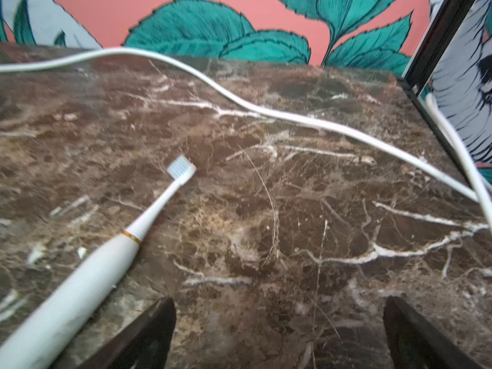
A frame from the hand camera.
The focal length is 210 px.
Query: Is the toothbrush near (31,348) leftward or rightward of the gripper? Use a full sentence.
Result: The lateral correction needed for the toothbrush is to the left.
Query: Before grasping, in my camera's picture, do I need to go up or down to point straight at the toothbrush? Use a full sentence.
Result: In the gripper's camera frame, the direction toward the toothbrush is down.
